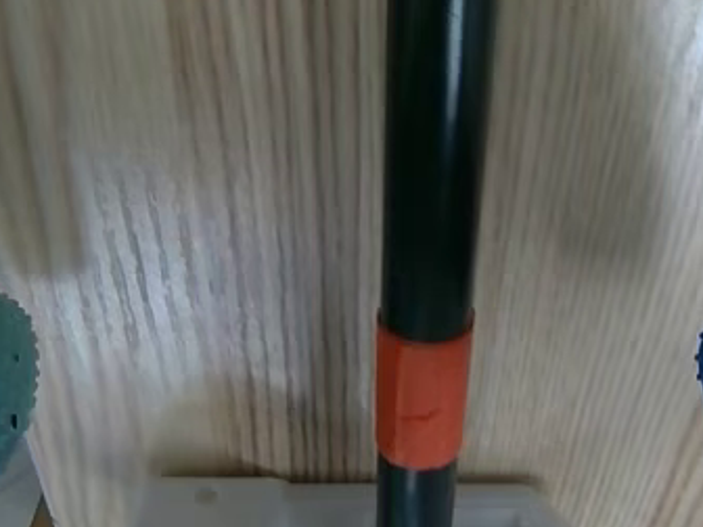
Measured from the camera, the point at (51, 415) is fifteen centimetres away.
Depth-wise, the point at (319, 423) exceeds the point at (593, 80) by four centimetres.
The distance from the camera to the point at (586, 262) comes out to thirteen centimetres.
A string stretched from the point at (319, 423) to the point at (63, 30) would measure eight centimetres.
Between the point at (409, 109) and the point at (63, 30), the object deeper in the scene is the point at (63, 30).
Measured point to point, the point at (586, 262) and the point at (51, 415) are ten centimetres apart.
